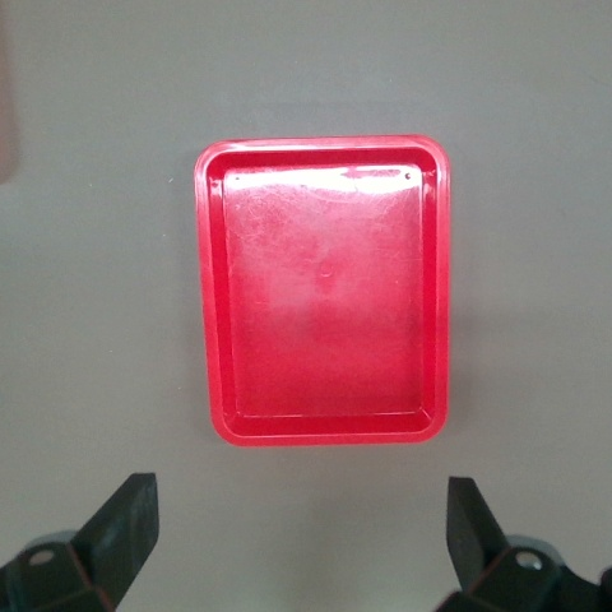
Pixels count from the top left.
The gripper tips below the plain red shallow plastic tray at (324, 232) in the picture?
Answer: Yes.
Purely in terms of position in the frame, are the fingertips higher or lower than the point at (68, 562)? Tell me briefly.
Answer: The fingertips are higher in the frame.
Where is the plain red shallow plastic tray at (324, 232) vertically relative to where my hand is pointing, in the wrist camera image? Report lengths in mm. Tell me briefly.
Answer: Roughly 98mm up.
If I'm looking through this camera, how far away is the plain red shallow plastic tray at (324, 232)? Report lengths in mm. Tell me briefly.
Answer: Roughly 547mm from the viewpoint.
